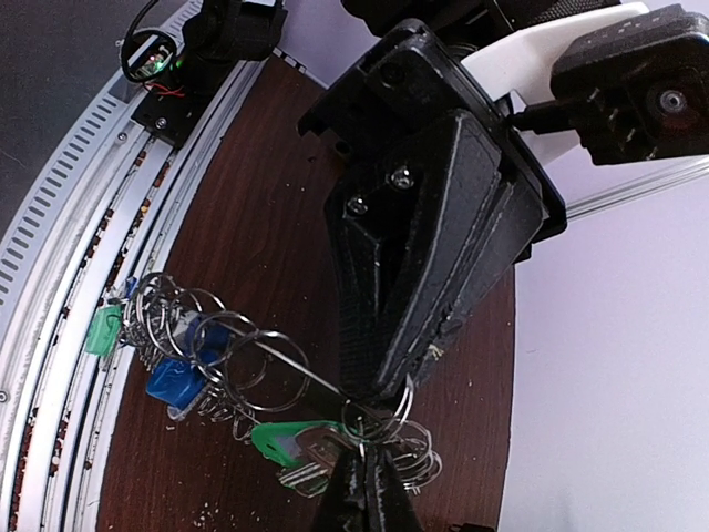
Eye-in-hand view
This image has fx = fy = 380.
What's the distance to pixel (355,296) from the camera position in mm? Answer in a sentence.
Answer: It's 108 millimetres away.
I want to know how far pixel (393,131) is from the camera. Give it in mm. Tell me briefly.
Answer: Maybe 131 millimetres.
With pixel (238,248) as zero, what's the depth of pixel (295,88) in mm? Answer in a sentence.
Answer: My estimate is 116 millimetres.
